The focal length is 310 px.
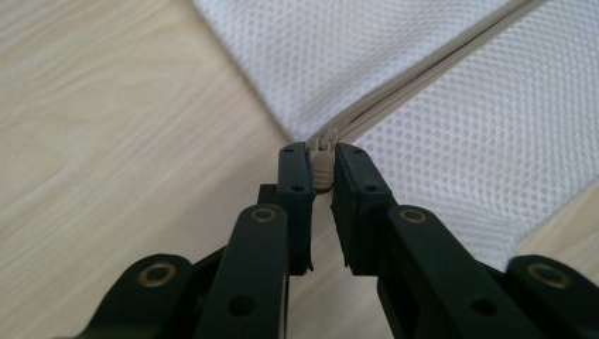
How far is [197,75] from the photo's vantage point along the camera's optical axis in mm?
138

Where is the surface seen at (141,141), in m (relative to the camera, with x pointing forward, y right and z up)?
(0.131, -0.068, 0.012)

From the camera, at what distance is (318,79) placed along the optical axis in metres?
0.141

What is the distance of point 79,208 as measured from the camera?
4.91 inches

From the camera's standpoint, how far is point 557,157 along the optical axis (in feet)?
0.461

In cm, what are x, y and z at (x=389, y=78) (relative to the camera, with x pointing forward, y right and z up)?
(13.9, 4.1, 4.2)

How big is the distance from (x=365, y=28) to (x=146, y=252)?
0.464ft

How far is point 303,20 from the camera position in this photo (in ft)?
0.482

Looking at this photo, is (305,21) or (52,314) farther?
(305,21)

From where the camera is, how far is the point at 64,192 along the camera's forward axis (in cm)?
12.5

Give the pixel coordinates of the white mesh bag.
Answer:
(452, 141)

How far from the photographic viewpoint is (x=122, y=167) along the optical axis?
12.9cm

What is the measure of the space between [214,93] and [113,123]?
0.045m

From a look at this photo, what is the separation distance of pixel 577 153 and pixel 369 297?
0.119m

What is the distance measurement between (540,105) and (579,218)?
0.055 metres

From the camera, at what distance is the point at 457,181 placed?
0.128 meters

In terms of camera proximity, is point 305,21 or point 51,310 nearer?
point 51,310
